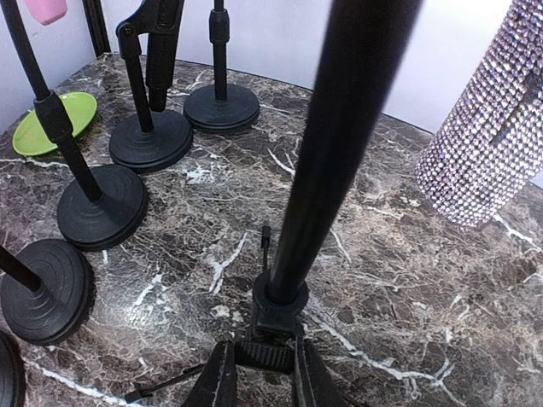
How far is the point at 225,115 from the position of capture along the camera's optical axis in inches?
14.50

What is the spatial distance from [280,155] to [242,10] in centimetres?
27.5

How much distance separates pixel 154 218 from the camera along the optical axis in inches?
11.31

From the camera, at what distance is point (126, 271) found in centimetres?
24.9

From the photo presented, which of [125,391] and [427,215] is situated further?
[427,215]

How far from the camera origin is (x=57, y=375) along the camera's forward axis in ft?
0.58

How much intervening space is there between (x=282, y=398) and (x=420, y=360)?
0.13m

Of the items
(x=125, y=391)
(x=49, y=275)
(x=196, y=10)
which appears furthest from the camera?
(x=196, y=10)

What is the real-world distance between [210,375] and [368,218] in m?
0.27

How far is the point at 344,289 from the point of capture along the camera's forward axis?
260 millimetres

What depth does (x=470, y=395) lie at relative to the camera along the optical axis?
0.644ft

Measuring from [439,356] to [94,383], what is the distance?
312mm

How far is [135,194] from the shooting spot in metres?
0.28

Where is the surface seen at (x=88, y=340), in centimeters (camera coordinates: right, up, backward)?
(-16.1, -12.2, -20.4)

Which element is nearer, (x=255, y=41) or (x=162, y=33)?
(x=162, y=33)

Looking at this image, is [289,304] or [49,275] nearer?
[289,304]

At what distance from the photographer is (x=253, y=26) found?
1.414ft

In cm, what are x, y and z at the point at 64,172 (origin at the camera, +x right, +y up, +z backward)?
(-26.8, 4.0, -31.2)

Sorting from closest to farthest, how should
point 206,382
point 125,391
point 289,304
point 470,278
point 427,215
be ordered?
point 206,382 → point 289,304 → point 125,391 → point 470,278 → point 427,215

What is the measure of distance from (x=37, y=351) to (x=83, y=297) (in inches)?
3.05

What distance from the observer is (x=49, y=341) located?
0.19m

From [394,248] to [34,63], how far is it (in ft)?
1.20

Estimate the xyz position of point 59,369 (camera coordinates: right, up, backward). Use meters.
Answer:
(-0.186, -0.148, -0.182)
